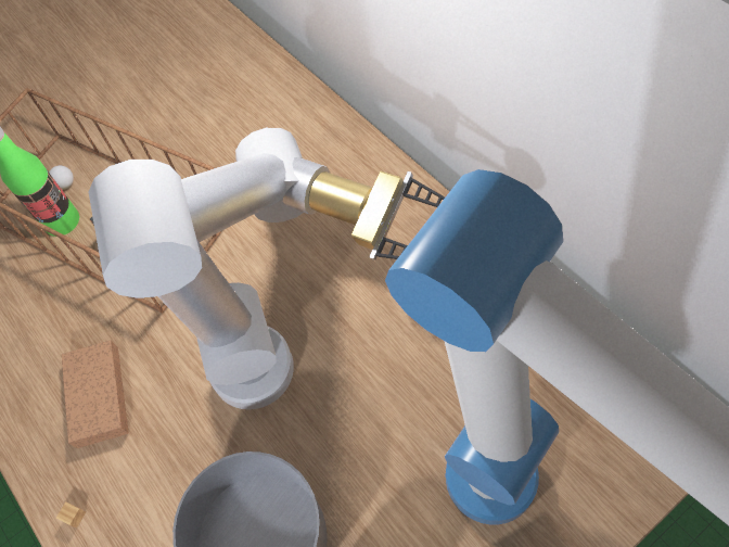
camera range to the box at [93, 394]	98.3 cm
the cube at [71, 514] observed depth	91.3 cm
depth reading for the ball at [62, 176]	116.6 cm
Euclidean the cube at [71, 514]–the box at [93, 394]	15.9 cm
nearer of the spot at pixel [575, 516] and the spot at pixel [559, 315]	The spot at pixel [559, 315]
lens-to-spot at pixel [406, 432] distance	95.8 cm
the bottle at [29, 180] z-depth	103.2 cm
